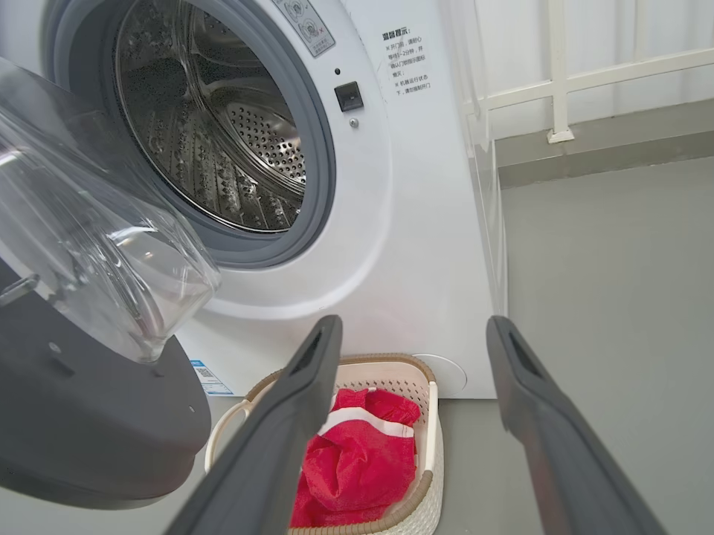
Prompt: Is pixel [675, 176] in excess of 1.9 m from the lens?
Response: no

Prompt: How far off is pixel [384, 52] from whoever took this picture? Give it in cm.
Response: 28.0

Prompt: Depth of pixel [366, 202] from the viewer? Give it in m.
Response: 0.384

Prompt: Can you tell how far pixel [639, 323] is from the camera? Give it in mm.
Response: 528

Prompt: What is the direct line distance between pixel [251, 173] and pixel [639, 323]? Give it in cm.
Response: 74.2

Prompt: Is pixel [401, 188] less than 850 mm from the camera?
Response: yes

